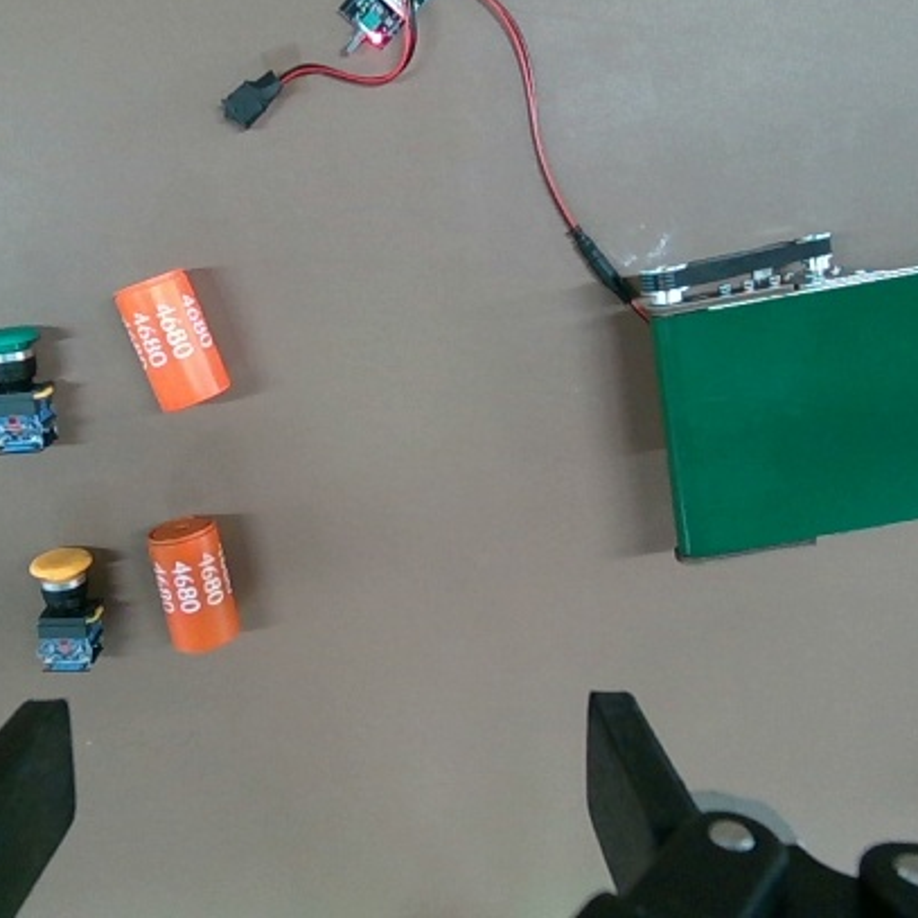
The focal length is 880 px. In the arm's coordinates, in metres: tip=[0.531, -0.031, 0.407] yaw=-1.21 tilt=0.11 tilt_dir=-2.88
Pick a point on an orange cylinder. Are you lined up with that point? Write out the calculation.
Orange cylinder: pixel (165, 321)
Spot straight below the gripper: (381, 354)
Error right in the picture: about -0.129 m
Error up in the picture: about 0.029 m
Picture right, in the arm's axes = (cos(yaw), sin(yaw)) = (cos(-1.21), sin(-1.21)) = (0.353, -0.936)
Picture up, in the arm's axes = (-sin(yaw), cos(yaw)) = (0.936, 0.353)
Move = error right * picture right + error up * picture up = -0.129 * (0.353, -0.936) + 0.029 * (0.936, 0.353) = (-0.018, 0.131) m
Goal = tip + move = (0.531, -0.031) + (-0.018, 0.131) = (0.513, 0.100) m
Distance to move = sqrt((-0.018)^2 + 0.131^2) = 0.132 m
Lined up (within 0.02 m)? 0.132 >= 0.02, so no
